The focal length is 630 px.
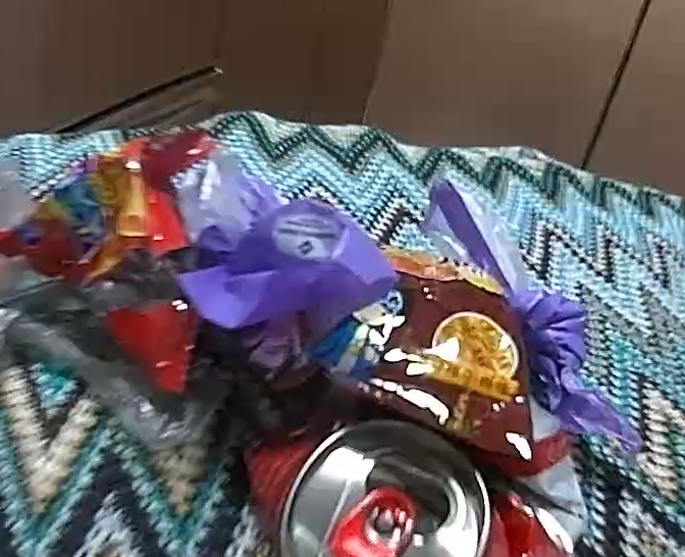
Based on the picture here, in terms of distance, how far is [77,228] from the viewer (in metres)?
0.18

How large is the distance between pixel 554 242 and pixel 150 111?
41.2cm

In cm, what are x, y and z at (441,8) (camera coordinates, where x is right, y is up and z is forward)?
(16.8, 51.6, 109.7)

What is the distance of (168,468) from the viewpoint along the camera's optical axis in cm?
16.8

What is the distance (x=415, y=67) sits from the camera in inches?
46.21

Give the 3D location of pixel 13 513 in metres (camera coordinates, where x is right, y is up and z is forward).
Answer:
(-0.092, -0.058, 0.145)

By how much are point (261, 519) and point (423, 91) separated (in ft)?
3.73

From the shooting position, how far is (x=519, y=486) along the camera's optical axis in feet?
0.54

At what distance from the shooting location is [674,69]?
98.3cm

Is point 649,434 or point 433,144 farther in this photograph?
point 433,144

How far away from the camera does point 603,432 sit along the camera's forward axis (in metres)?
0.20

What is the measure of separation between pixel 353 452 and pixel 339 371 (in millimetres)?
22

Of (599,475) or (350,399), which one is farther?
(599,475)

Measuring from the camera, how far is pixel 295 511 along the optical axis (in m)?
0.14

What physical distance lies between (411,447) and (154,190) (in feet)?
0.34

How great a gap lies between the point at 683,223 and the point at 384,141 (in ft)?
0.72

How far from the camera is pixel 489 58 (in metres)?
1.11

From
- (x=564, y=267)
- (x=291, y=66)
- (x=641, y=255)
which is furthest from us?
(x=291, y=66)

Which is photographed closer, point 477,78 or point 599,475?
point 599,475

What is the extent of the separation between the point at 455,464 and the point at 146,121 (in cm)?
51.7

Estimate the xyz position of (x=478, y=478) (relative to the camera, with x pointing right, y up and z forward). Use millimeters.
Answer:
(34, -50, 148)

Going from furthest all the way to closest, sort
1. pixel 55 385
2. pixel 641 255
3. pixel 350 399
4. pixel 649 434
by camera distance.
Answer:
1. pixel 641 255
2. pixel 649 434
3. pixel 55 385
4. pixel 350 399

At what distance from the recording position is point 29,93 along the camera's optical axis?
0.42 metres
